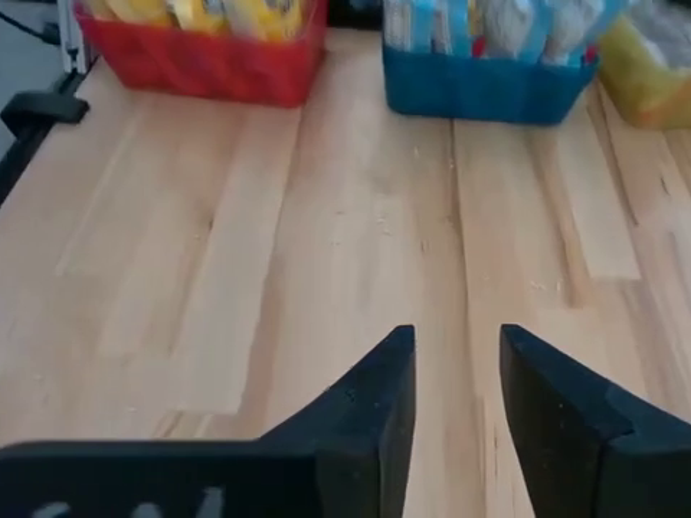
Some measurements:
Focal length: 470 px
whats the distance gripper tips -> the red tray at pixel [197, 65]
Measure in mm. Roughly is fine. Say it as you would aloud. three hundred eighty-four millimetres
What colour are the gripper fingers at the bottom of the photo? The gripper fingers are black.
Which direction, up or down in its own view, must the hand go to point right at the blue tray at pixel [487, 84]? up
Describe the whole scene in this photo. A light wooden surface fills most of the view, with red, blue and yellow containers lined up along the far edge. The red and blue ones hold packaged items. Two dark gripper fingers reach in from the bottom, and the space between them and the containers is clear.
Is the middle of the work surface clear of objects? Yes, it is clear.
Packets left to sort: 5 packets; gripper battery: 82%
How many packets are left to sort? There are 5 packets left to sort.
